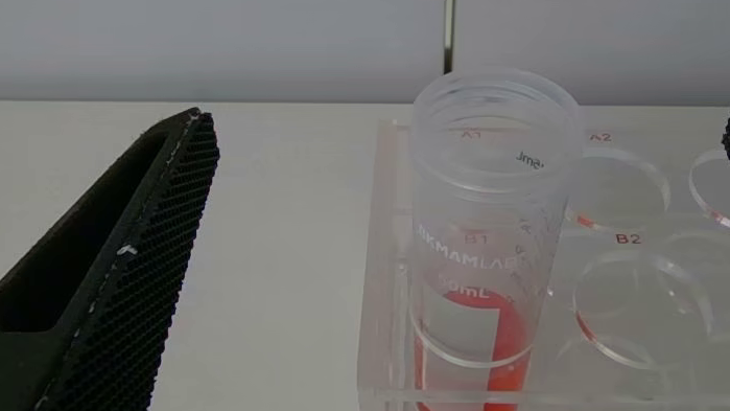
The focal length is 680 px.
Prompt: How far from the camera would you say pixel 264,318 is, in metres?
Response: Measured from the camera, pixel 264,318 is 0.236 metres away.

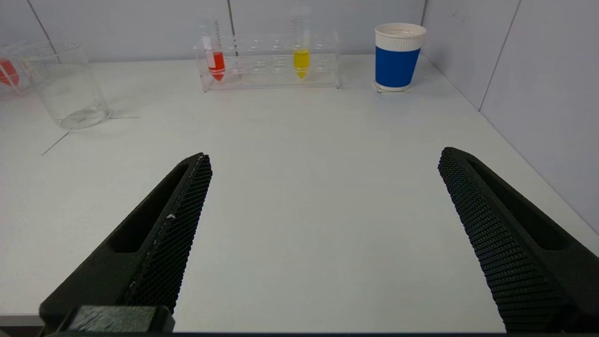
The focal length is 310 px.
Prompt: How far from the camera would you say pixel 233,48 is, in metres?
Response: Measured from the camera, pixel 233,48 is 0.664 metres away.

